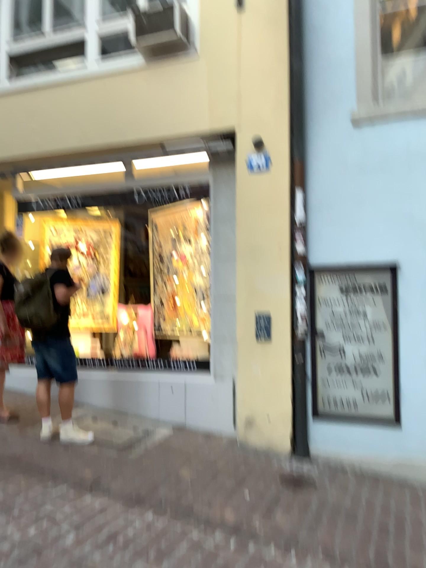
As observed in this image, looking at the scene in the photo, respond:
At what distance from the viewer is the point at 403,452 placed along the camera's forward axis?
3.84 metres

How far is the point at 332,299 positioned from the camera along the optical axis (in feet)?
13.6

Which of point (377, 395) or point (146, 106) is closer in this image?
point (377, 395)

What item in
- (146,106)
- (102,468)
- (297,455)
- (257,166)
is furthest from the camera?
(146,106)

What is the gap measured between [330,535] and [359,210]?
2.54 metres

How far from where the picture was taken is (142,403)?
486cm

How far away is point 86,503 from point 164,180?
3.09 m

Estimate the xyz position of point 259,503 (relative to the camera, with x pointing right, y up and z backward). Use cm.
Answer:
(34, -162, -340)

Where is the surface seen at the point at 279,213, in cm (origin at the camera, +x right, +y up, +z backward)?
(61, 59, -429)

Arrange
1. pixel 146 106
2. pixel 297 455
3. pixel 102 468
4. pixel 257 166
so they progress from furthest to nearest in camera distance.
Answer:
pixel 146 106, pixel 257 166, pixel 297 455, pixel 102 468

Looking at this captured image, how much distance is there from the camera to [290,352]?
417cm

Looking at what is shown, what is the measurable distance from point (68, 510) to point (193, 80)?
388cm

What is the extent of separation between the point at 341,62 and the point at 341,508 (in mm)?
3789

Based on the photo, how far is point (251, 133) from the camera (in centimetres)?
444

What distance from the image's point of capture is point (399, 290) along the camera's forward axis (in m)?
3.92

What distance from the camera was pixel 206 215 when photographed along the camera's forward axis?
4.78 meters

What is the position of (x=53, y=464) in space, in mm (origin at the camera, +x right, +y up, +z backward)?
(-1238, -1448, -3689)

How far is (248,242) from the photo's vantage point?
437 centimetres

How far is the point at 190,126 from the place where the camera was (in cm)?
468

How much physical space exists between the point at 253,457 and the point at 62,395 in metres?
1.77

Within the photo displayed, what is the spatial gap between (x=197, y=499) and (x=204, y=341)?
1701mm

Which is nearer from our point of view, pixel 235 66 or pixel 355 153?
pixel 355 153

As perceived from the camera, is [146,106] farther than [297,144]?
Yes
